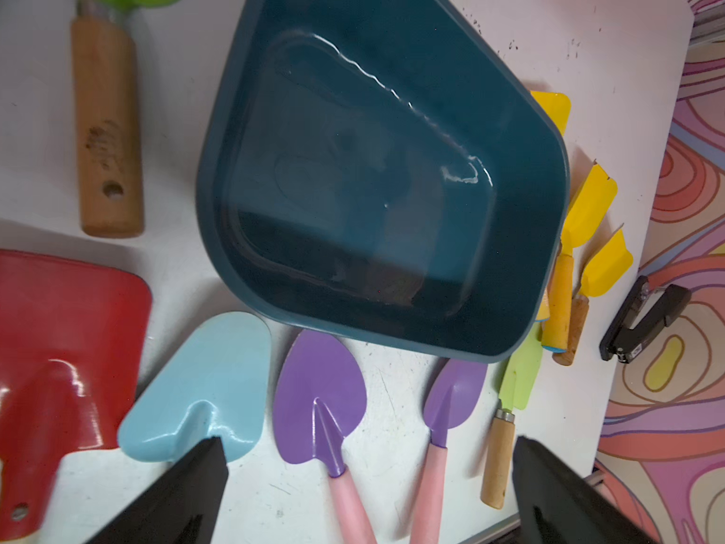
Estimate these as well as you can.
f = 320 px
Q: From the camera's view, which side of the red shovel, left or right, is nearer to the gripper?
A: Right.
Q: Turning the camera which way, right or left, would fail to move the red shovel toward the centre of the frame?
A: Right.
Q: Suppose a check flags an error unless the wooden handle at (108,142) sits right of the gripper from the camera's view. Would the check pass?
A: No.
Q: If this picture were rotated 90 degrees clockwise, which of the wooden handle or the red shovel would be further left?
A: The red shovel.
